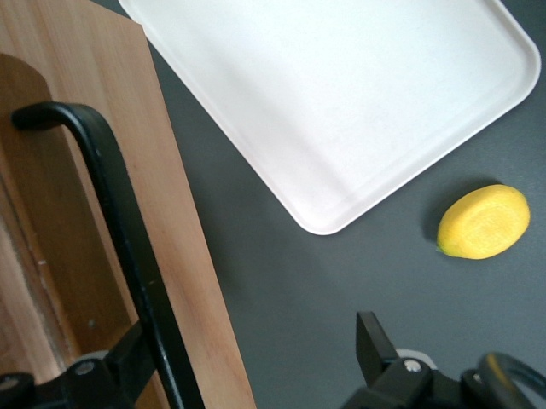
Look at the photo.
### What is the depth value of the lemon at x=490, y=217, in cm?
29.2 cm

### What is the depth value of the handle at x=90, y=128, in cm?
11.2 cm

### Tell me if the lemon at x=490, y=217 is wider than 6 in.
no

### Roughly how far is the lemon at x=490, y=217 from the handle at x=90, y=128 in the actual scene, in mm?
315 mm

